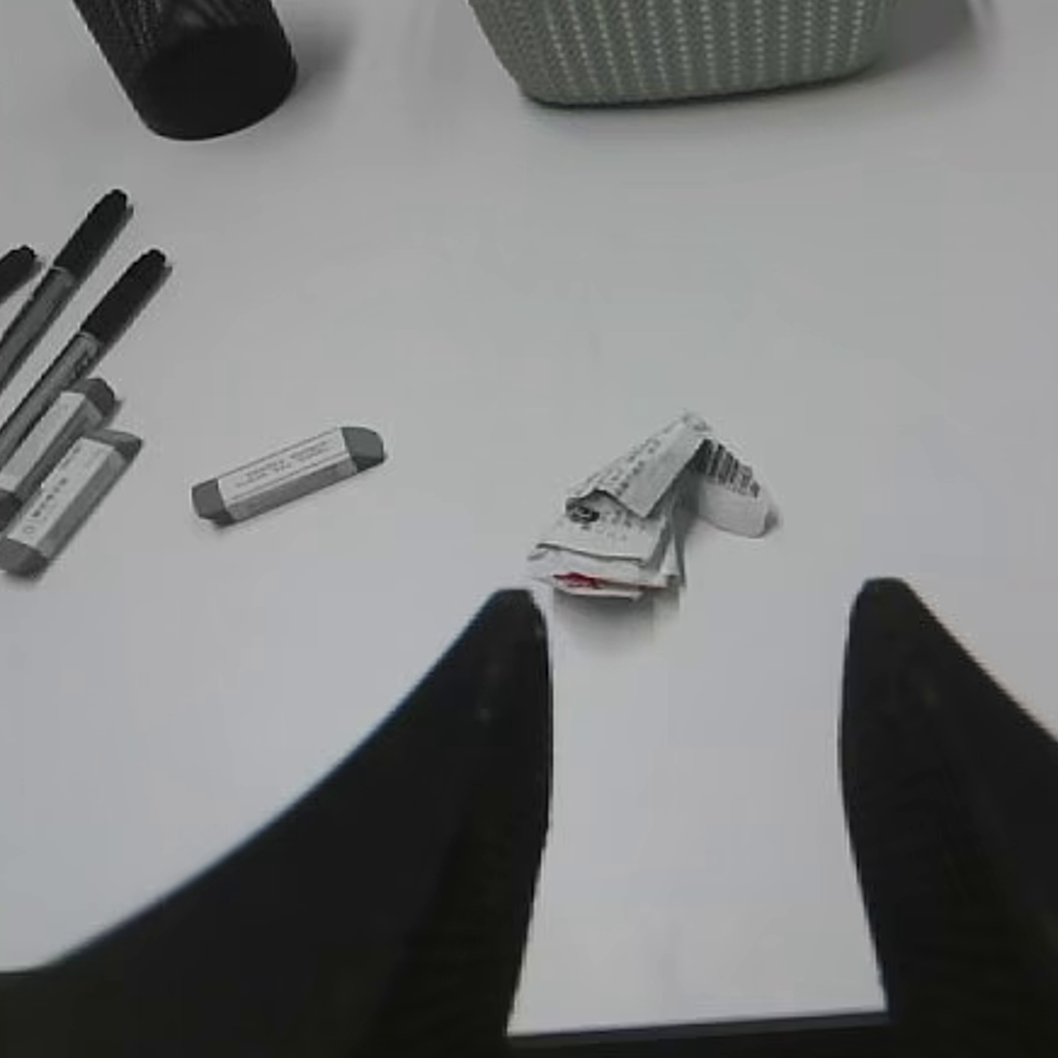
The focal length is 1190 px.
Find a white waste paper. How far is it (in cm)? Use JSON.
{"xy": [612, 547], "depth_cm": 36.4}
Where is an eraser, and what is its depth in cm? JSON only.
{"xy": [343, 452], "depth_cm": 39.5}
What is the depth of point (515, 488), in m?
0.391
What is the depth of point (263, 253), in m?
0.473
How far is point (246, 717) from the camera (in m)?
0.352
